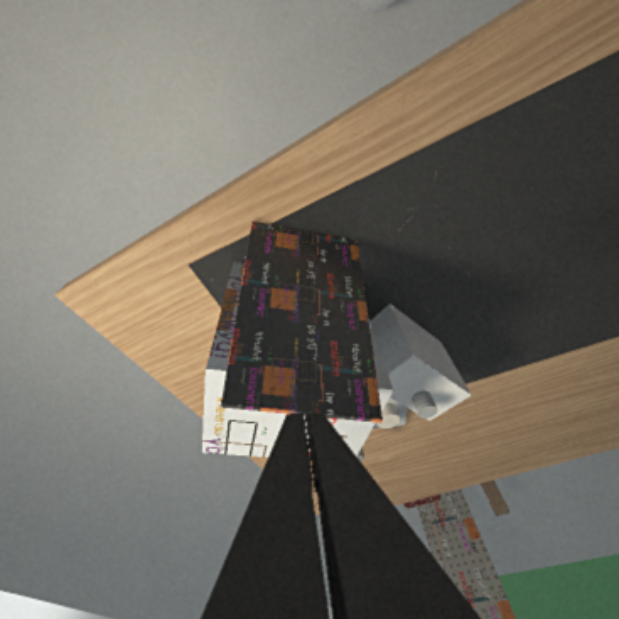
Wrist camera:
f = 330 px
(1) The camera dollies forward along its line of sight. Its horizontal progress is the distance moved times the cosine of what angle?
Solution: 55°
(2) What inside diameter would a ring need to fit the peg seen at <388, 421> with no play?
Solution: 3 cm
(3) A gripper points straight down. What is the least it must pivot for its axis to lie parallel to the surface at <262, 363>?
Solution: 15°
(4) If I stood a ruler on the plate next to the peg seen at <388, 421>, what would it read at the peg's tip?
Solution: 2 cm
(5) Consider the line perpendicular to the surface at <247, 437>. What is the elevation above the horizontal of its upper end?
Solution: 90°
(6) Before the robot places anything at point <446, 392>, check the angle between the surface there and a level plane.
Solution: 1°
